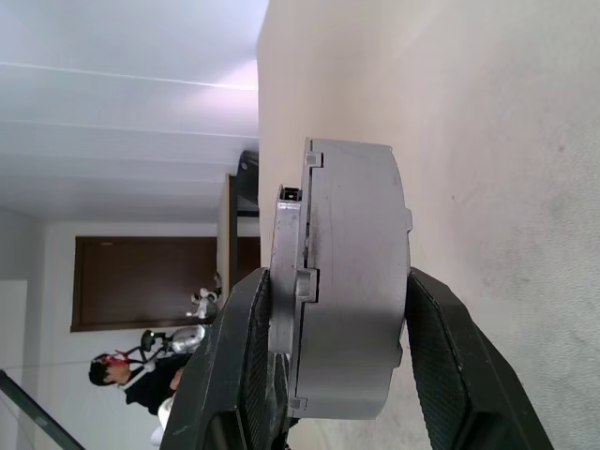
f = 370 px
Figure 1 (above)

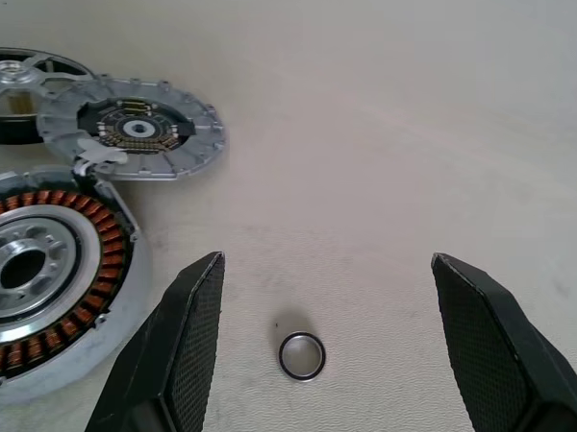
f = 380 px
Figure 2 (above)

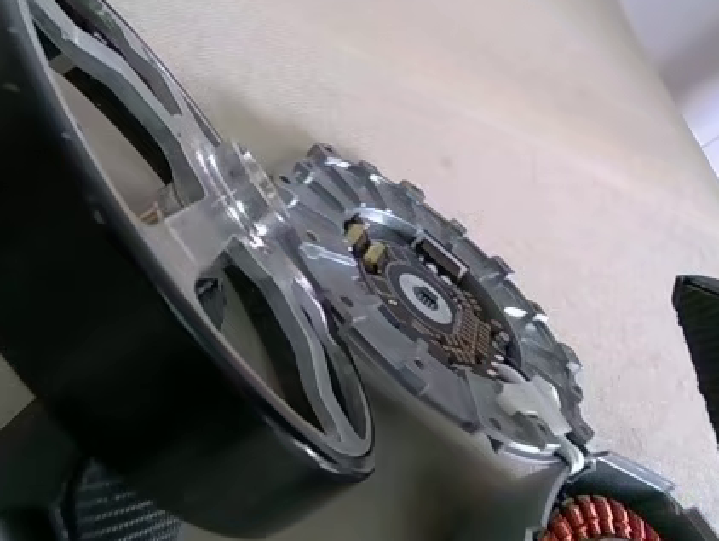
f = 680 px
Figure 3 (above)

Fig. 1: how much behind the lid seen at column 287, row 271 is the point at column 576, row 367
23 mm.
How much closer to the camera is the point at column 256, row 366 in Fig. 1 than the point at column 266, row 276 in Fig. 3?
42 mm.
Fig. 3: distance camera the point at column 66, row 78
97 mm.
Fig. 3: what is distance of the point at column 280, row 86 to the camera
185 mm.
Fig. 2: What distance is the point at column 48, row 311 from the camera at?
135 mm.
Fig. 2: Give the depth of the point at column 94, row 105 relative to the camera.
201 mm.
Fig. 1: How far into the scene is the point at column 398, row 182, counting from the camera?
98 mm.
